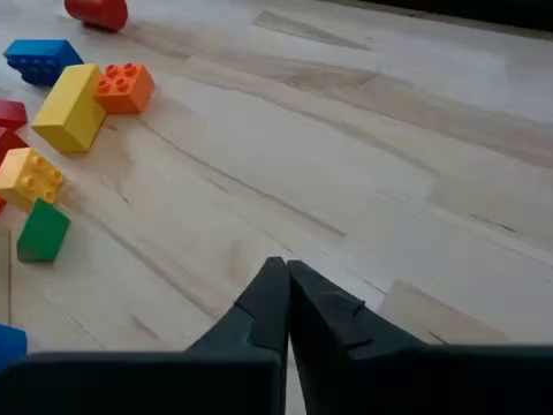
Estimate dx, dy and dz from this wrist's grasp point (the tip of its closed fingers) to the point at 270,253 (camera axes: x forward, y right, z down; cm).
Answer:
(9.0, -0.7, 0.5)

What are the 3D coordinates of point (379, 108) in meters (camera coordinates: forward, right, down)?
(0.233, 0.062, -0.060)

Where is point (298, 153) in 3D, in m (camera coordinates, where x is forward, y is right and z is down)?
(0.228, 0.013, -0.032)

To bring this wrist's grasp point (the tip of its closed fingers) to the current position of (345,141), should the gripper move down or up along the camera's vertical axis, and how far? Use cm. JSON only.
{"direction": "up", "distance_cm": 5.9}

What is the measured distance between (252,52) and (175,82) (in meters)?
0.064

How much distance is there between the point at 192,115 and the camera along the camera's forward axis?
0.868ft

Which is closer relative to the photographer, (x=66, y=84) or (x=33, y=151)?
(x=33, y=151)

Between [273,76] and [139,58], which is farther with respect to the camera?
[139,58]

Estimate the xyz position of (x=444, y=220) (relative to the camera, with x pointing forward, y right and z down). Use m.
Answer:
(0.190, 0.082, 0.007)

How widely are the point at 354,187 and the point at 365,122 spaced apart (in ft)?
0.152

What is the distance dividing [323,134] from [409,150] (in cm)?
5.1

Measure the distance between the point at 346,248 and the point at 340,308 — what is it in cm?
11.9

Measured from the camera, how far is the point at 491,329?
162mm

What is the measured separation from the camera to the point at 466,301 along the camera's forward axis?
16.9 cm

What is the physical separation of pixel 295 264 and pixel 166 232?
0.446 ft

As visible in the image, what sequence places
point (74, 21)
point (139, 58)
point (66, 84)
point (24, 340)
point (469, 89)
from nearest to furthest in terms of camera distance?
point (24, 340)
point (469, 89)
point (66, 84)
point (139, 58)
point (74, 21)

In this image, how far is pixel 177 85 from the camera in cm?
28.4

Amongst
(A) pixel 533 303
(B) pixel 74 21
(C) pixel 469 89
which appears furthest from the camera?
(B) pixel 74 21

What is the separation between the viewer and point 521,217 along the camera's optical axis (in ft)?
0.602

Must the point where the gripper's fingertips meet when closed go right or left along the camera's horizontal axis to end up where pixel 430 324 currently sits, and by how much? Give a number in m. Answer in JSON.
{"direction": "right", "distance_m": 0.063}

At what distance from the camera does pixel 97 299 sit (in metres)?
0.205

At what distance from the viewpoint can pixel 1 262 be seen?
0.730 ft

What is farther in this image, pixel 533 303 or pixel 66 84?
pixel 66 84

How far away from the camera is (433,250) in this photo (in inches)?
7.23

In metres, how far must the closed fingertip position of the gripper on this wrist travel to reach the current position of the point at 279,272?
0.015

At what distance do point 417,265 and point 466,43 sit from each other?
0.512 ft

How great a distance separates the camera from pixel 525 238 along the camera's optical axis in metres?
0.178
